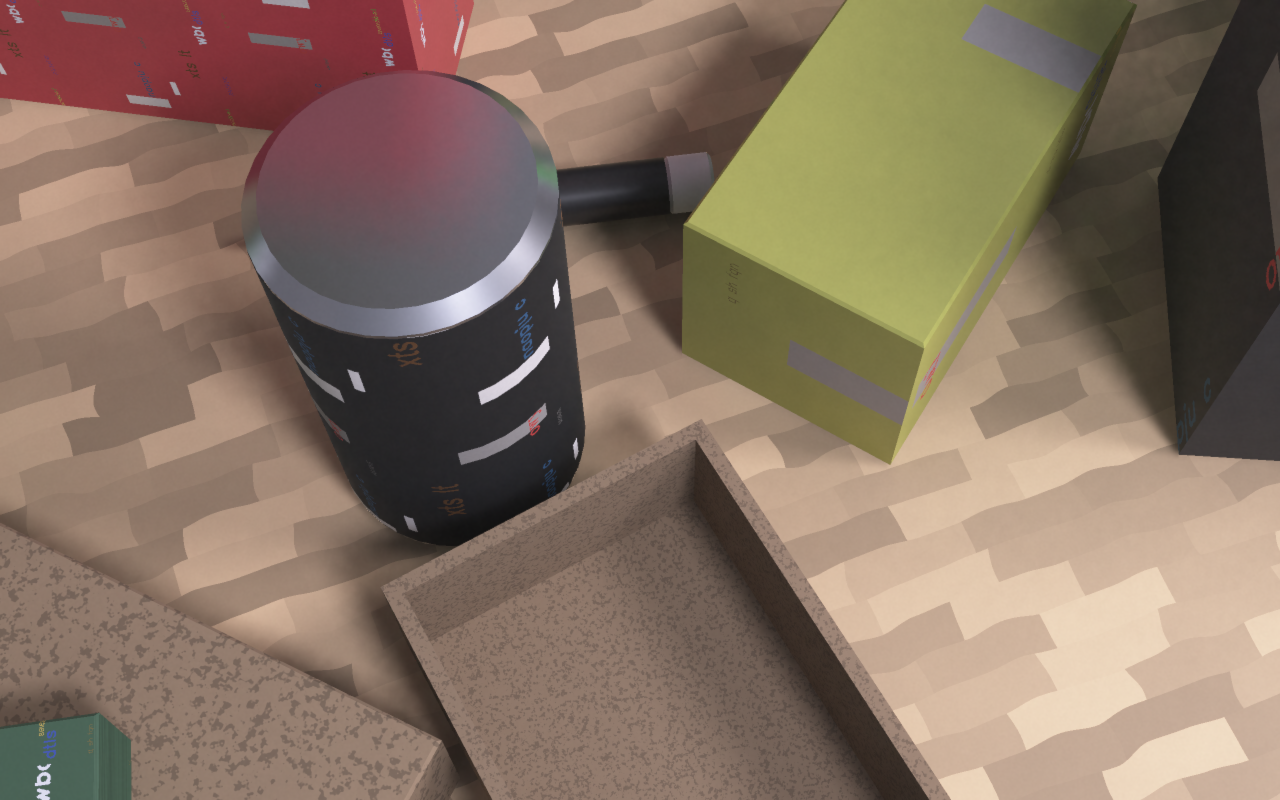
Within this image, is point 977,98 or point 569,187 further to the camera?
point 569,187

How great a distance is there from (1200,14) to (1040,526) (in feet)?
0.603

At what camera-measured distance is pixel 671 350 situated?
0.453 metres

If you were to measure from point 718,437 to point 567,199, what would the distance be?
0.081 m

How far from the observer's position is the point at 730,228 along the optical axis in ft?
1.283

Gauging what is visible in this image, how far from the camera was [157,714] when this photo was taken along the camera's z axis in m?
0.370

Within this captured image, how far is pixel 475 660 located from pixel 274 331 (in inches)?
4.55

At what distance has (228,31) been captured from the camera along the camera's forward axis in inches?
17.62

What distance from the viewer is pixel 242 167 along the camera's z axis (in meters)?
0.483

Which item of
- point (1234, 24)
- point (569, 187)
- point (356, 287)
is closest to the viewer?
point (356, 287)

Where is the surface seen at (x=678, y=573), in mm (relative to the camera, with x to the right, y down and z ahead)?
(10, 45, 420)

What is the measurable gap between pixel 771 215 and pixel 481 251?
94 mm

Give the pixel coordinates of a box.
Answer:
(890, 201)

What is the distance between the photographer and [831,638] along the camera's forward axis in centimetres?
37.2

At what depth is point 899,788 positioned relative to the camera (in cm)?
37.4

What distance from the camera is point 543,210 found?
1.087 feet

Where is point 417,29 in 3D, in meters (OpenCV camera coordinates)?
(-0.061, -0.101, 0.443)

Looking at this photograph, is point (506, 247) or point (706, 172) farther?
point (706, 172)
